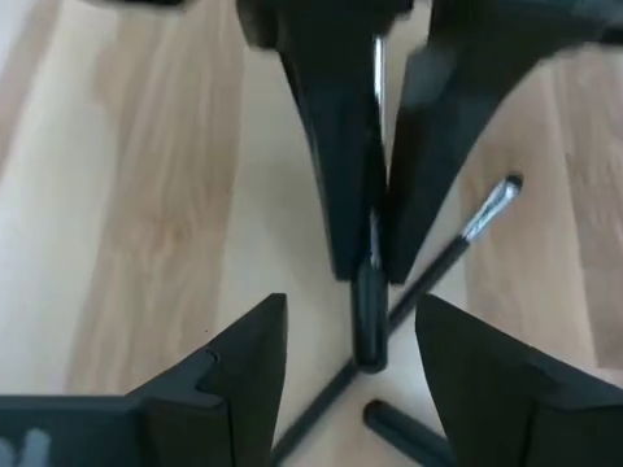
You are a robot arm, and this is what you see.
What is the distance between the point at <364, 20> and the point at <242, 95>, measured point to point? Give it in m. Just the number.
0.099
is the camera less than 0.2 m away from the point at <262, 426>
Yes
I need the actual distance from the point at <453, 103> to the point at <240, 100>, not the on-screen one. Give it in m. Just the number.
0.100
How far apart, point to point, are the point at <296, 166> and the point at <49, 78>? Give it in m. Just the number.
0.113
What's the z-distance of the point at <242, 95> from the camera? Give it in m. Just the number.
0.175
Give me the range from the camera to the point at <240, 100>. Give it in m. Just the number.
0.175
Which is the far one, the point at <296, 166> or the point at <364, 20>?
point at <296, 166>
